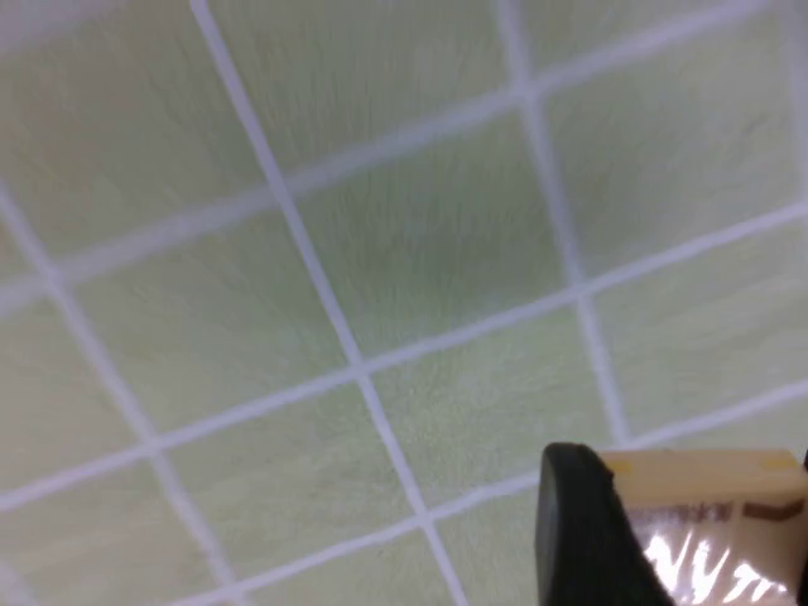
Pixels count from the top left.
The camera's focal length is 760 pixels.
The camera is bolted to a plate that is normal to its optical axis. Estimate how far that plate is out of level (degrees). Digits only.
21
